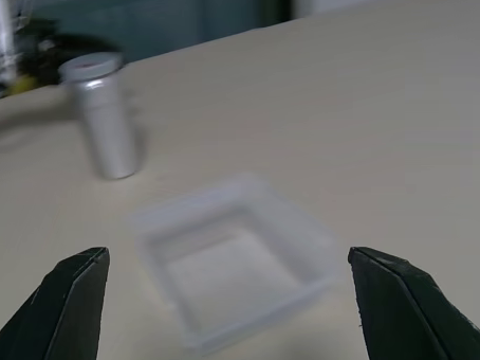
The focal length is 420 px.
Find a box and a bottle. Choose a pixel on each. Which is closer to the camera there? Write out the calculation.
Box: at (228, 259), depth ≈ 29.3 cm
Bottle: at (105, 115), depth ≈ 39.1 cm
Comparison: 29.3 < 39.1
Closer to the camera: box
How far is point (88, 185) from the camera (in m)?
0.422
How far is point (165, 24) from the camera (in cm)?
140.3
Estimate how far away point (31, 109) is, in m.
0.680
